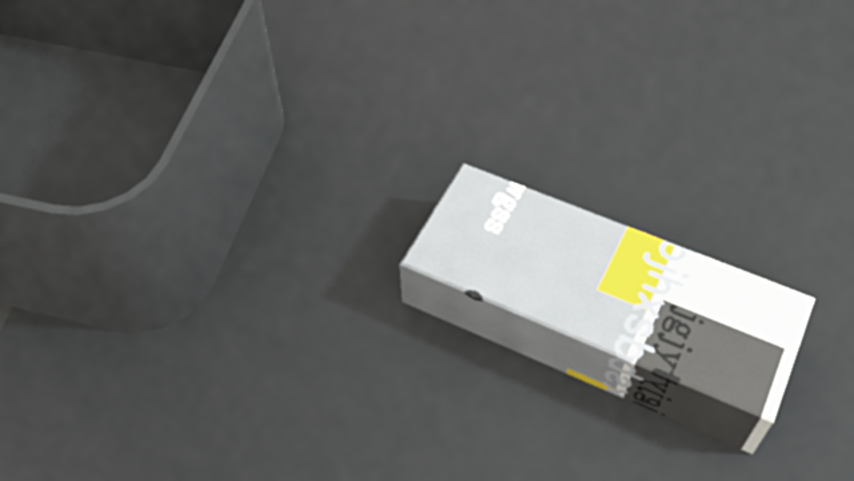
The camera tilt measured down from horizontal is 55°.
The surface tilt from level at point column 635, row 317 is 0°.
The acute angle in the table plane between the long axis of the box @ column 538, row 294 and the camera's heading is 62°.
